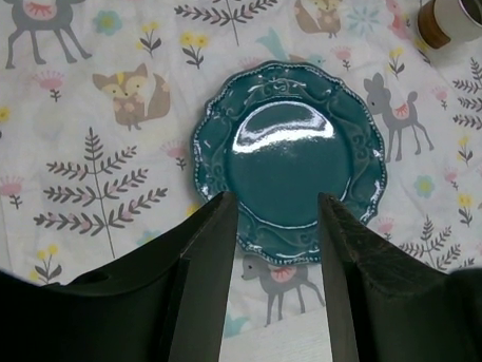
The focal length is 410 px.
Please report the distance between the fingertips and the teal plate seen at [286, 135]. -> 28.2 cm.
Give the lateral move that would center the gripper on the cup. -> Right: 23.1 cm.
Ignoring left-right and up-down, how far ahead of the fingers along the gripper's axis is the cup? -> 34.7 cm.
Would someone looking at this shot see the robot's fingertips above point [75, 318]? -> Yes.
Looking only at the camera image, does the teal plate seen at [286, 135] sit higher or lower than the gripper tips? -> Higher.
